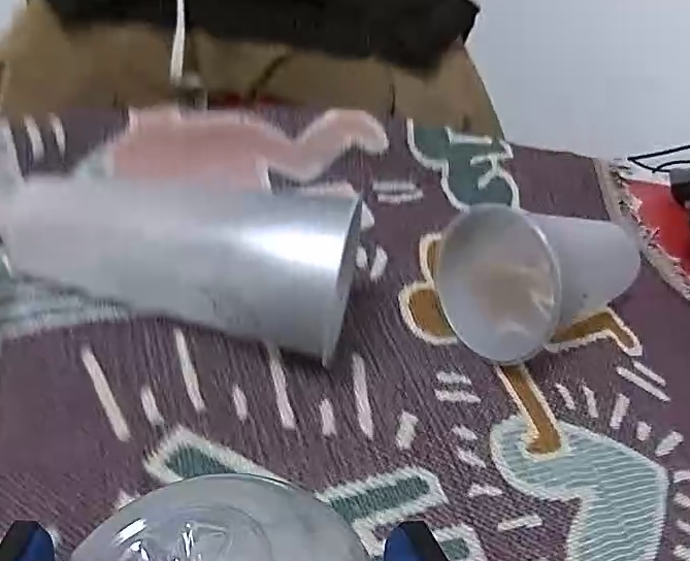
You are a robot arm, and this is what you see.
Prompt: Work out how far the point at x=96, y=204 is from the camera's viewpoint.
Response: 12.2 in

Prompt: Depth of the point at x=357, y=489 from the viewer?
Response: 10.7 in

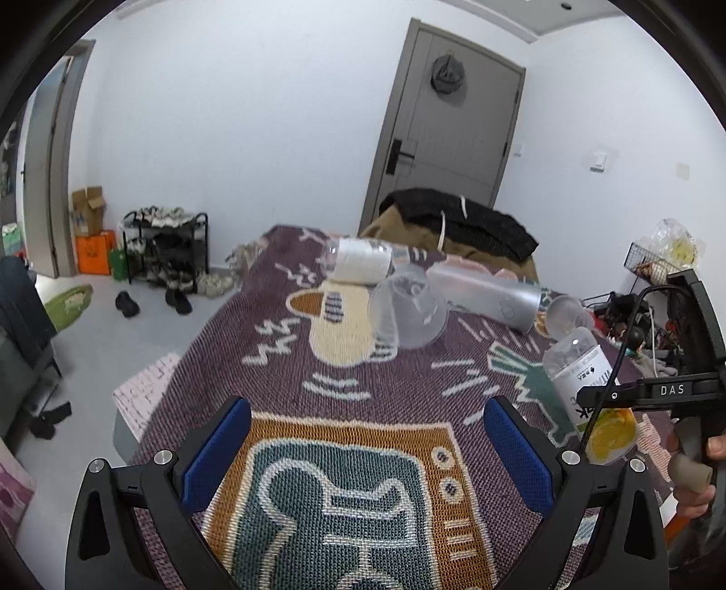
Prompt: Work out how far the point at x=362, y=121 is from the camera's viewpoint.
Response: 55.1 in

Prompt: Depth of the point at x=556, y=228 from the viewer?
Response: 45.4 in

